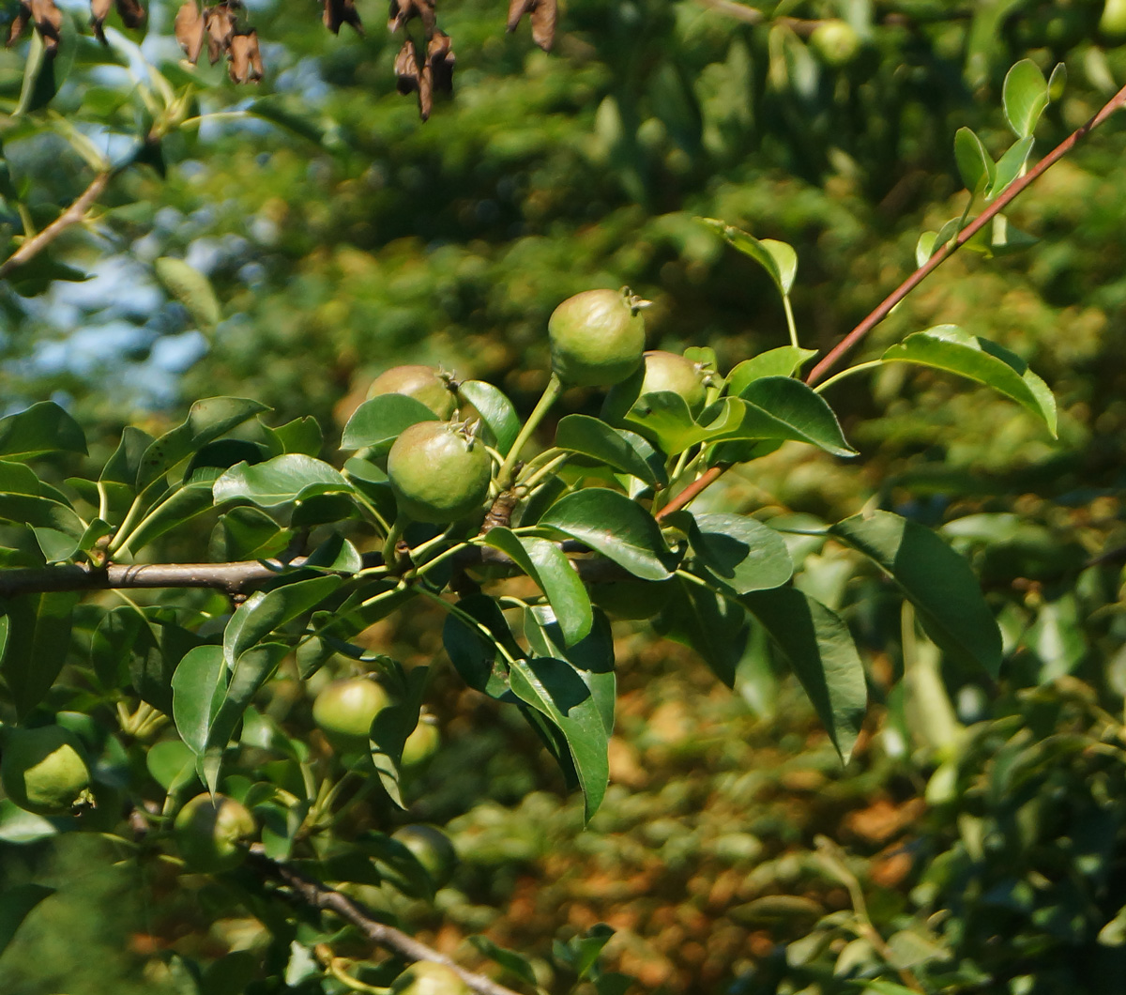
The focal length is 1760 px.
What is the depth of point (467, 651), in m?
0.541
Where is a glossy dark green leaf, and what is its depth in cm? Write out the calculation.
Pixel: (930, 584)
Edges: (865, 516), (1000, 667)
Apparent span = √((1000 - 865)² + (667 - 516)²) = 203 px
Actual span ≈ 6.5 cm
Distance from the camera = focal length · actual span / apparent span = 1760 · 6.5 / 203 = 56.4 cm
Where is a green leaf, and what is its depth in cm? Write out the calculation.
Pixel: (979, 365)
Edges: (908, 336), (1053, 399)
Apparent span = √((1053 - 908)² + (399 - 336)²) = 158 px
Actual span ≈ 4.8 cm
Distance from the camera = focal length · actual span / apparent span = 1760 · 4.8 / 158 = 53.5 cm
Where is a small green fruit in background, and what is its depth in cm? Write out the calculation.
Pixel: (438, 472)
Edges: (393, 444), (483, 500)
Apparent span = √((483 - 393)² + (500 - 444)²) = 106 px
Actual span ≈ 3.1 cm
Distance from the camera = focal length · actual span / apparent span = 1760 · 3.1 / 106 = 51.5 cm
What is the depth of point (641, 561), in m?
0.515
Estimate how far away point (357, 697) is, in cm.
65.0
